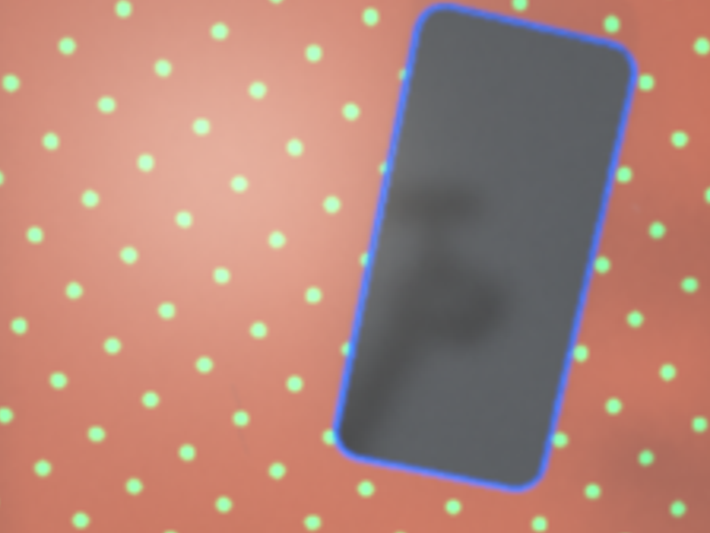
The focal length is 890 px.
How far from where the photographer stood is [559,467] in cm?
28.8

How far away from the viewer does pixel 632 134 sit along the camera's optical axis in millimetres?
279

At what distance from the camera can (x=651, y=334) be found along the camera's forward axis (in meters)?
0.283

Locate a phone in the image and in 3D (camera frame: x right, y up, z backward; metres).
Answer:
(483,245), at (0.041, 0.006, -0.278)

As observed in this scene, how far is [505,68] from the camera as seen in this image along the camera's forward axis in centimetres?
27.3

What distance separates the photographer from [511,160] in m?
0.275

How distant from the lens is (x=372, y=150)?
0.287 meters

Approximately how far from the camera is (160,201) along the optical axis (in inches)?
11.58
